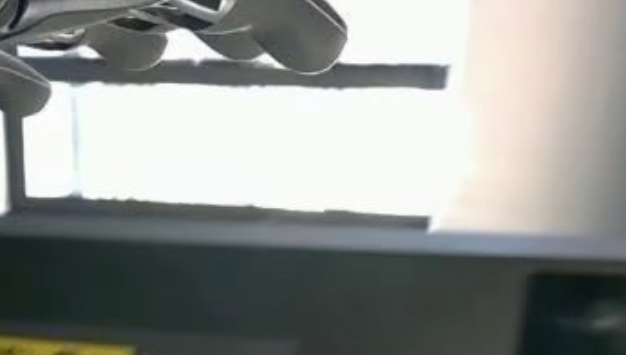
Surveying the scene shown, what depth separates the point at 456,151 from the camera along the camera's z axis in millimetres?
1972

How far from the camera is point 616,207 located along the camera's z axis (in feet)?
6.440

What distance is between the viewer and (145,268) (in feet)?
1.227

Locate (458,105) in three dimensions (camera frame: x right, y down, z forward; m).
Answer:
(0.324, -0.160, 1.957)

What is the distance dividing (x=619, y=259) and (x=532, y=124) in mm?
1617

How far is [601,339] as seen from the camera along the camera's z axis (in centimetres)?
38.5

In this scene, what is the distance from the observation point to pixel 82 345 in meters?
0.380

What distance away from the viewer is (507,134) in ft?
6.424

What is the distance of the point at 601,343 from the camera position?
38.5 cm

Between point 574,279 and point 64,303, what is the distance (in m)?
0.240

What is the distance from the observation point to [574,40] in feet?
6.284

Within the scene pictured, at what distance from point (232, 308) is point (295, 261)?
0.128 ft

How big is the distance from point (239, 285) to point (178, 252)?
0.034m

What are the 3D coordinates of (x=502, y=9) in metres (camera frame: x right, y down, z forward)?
(0.403, -0.366, 1.914)

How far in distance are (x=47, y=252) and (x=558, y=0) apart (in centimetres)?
171.6

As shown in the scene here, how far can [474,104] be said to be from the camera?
195.3cm

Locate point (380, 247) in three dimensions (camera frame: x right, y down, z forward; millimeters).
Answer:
(30, 33, 377)
